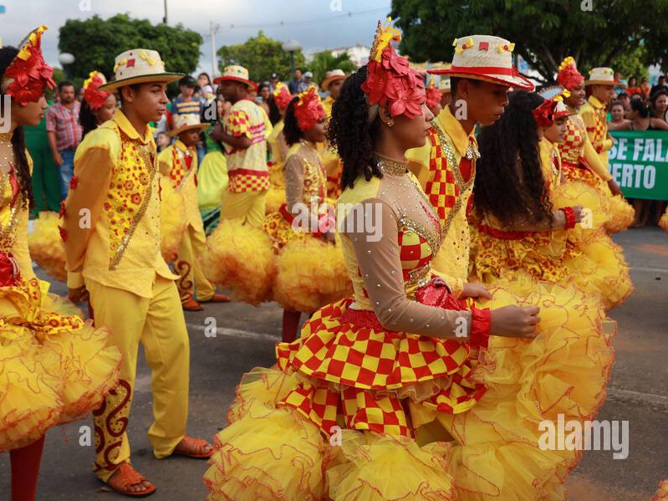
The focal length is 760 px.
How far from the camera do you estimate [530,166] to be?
172 inches

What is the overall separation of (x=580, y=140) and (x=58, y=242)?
4.34 meters

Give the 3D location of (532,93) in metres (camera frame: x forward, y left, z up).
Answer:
(4.29, -1.11, 0.88)

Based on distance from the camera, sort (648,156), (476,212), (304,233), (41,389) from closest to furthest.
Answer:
(41,389), (476,212), (304,233), (648,156)

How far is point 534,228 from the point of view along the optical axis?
14.8 ft

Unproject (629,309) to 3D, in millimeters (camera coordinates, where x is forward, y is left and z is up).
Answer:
(7479, -2903, -583)

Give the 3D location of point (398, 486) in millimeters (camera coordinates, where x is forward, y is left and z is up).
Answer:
(2057, -174, -637)

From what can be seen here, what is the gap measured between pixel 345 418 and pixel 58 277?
11.5 ft

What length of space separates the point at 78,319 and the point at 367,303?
61.8 inches

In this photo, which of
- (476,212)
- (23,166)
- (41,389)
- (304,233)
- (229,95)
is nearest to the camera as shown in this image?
(41,389)

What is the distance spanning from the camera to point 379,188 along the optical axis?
236 centimetres

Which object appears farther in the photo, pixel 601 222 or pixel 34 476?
pixel 601 222

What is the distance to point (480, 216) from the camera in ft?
15.0

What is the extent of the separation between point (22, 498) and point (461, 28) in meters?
21.1

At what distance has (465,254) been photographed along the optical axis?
323 centimetres

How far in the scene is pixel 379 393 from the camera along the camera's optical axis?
90.5 inches

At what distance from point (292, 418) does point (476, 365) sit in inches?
23.8

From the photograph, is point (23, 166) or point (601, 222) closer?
point (23, 166)

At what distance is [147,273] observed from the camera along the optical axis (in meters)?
4.01

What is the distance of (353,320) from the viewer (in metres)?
2.45

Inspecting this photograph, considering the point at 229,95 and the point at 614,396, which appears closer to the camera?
the point at 614,396

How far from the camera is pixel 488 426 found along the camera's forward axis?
7.51 ft

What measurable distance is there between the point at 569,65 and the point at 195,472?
5435mm
